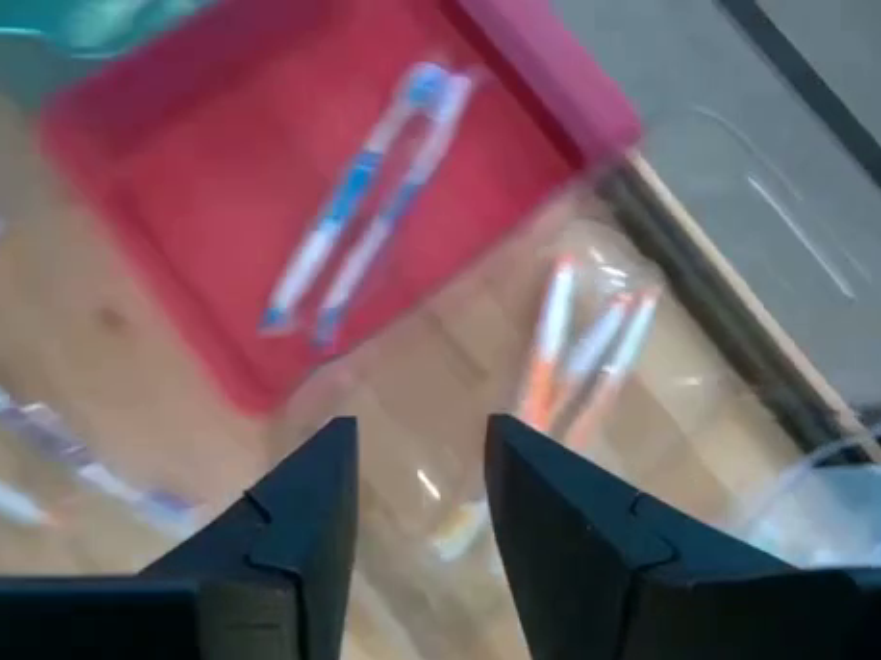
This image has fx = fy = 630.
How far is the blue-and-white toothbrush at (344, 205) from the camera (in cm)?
36.9
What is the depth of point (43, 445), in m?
0.329
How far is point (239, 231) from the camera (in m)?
0.358
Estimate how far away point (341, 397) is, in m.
0.348
